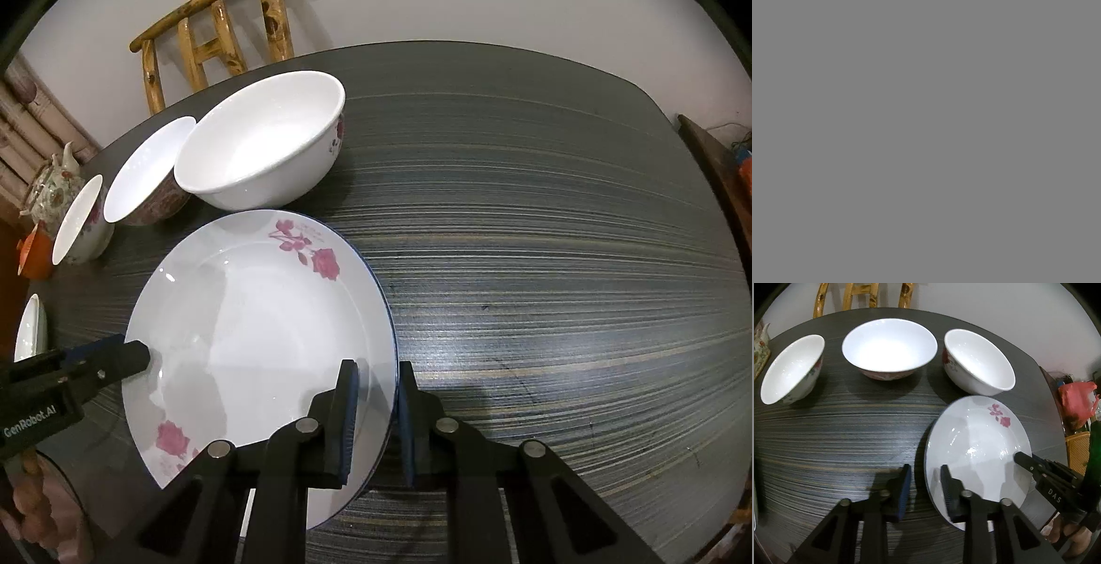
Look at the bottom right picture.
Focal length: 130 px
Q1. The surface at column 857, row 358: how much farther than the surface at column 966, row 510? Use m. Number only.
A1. 0.064

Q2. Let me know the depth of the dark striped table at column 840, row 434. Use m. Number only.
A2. 0.131

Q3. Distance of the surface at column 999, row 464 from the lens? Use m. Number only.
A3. 0.164

